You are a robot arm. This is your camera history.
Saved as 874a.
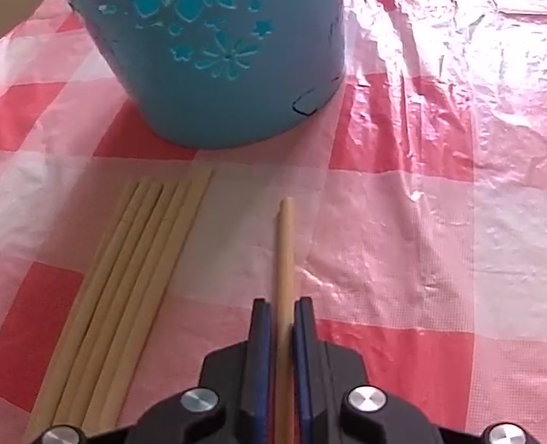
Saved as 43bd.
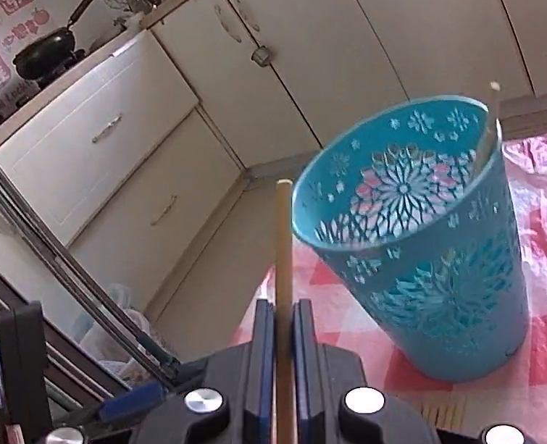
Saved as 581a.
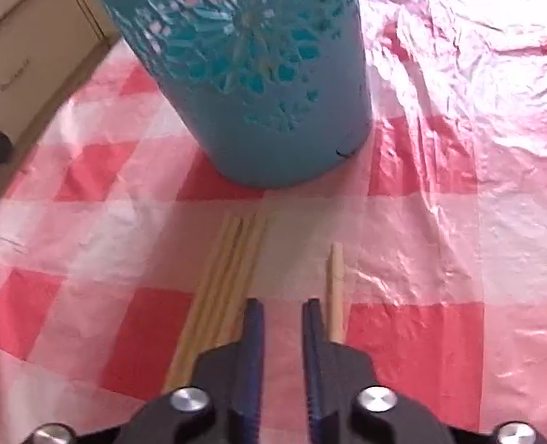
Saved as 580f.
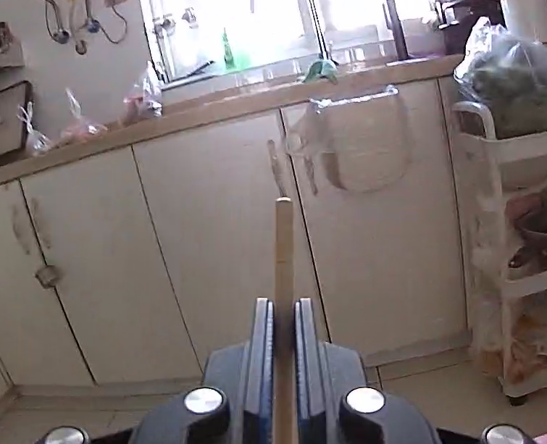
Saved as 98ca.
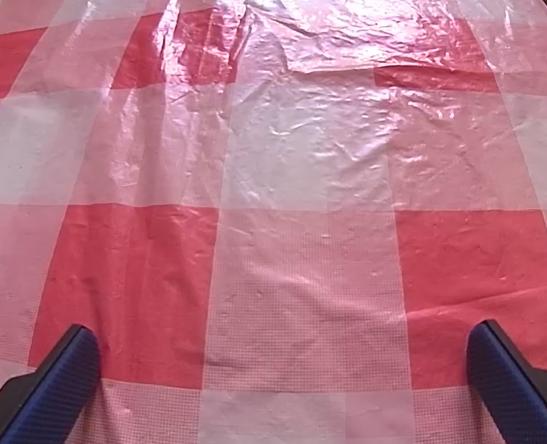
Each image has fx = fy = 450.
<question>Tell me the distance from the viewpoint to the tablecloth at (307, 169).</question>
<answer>13.6 cm</answer>
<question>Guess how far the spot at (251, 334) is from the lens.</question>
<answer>11.0 cm</answer>
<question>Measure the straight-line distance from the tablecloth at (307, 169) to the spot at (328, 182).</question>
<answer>0.8 cm</answer>
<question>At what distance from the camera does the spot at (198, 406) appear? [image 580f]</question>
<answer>7.9 cm</answer>
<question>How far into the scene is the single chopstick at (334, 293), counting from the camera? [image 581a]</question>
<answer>17.4 cm</answer>
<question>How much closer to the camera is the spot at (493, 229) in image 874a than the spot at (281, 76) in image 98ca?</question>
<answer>3.2 cm</answer>
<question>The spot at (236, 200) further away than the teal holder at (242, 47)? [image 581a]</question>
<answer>yes</answer>
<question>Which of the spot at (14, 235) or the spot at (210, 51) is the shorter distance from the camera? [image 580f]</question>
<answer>the spot at (14, 235)</answer>
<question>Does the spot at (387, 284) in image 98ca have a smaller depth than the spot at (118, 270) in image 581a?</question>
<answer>yes</answer>
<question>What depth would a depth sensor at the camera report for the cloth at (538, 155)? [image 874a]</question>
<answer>13.7 cm</answer>
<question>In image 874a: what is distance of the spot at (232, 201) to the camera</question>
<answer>15.2 cm</answer>
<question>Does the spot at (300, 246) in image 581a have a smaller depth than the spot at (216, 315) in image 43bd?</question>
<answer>yes</answer>
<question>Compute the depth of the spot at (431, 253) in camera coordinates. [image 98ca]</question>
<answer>12.0 cm</answer>
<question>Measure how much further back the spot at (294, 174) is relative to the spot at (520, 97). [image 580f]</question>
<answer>43.7 cm</answer>
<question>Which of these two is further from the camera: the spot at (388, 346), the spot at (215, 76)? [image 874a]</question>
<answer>the spot at (215, 76)</answer>
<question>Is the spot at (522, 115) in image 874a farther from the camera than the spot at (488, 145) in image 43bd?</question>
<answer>no</answer>
